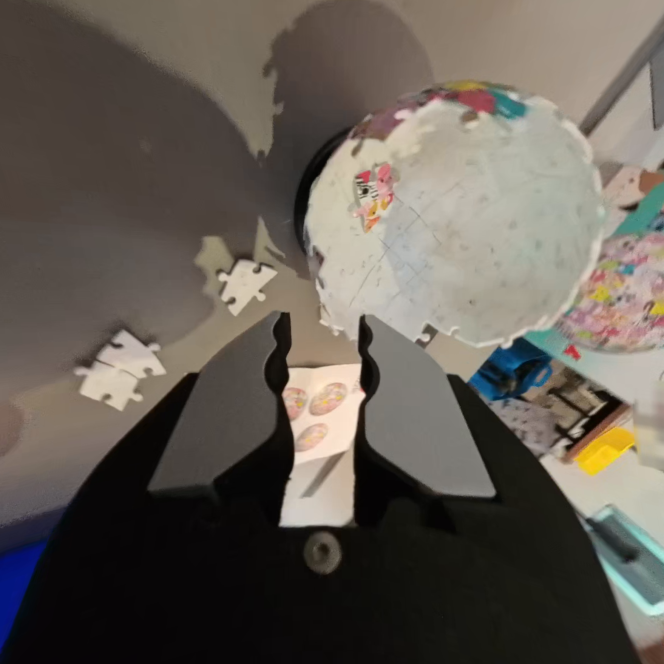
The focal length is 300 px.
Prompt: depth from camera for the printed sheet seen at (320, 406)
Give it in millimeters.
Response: 312 mm

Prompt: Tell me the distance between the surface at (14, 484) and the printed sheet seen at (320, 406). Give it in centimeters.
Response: 23.2 cm

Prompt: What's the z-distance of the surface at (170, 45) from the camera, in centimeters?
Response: 12.3 cm

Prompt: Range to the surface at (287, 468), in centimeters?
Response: 7.8 cm

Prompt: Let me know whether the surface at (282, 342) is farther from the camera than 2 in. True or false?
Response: True

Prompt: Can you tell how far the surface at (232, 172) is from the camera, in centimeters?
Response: 15.8 cm

